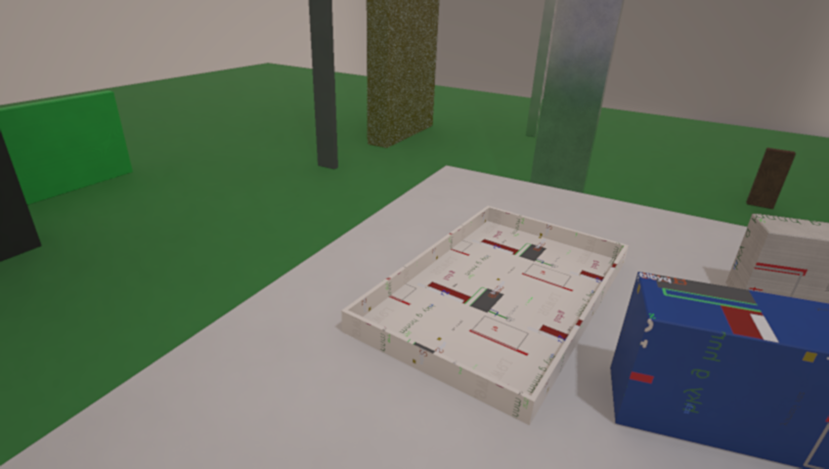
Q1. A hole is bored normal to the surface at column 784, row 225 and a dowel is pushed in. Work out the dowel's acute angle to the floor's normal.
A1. 0°.

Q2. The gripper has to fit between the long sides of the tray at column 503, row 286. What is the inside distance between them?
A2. 0.145 meters.

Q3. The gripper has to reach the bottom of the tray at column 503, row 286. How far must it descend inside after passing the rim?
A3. 0.017 meters.

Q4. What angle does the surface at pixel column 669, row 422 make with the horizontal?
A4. 90°.

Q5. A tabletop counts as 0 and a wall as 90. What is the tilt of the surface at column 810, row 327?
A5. 0°.

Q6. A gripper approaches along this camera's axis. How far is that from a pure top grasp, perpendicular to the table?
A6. 63°.

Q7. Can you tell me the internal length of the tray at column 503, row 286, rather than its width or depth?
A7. 0.239 meters.

